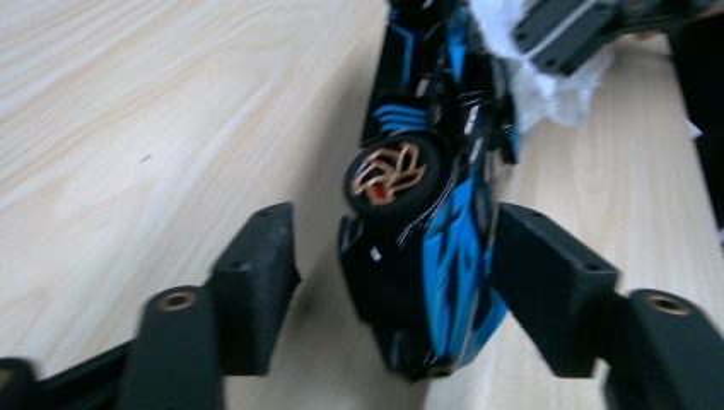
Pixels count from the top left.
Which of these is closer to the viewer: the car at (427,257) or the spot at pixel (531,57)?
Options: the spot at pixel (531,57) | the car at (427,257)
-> the car at (427,257)
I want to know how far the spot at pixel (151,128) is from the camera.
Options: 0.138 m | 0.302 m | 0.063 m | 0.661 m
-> 0.138 m
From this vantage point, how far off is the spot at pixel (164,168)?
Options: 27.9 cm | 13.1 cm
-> 13.1 cm
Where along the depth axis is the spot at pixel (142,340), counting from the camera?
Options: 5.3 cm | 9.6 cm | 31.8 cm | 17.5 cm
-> 5.3 cm
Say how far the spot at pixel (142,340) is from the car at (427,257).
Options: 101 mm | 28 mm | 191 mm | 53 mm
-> 53 mm
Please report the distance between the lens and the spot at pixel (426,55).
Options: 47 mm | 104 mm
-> 104 mm
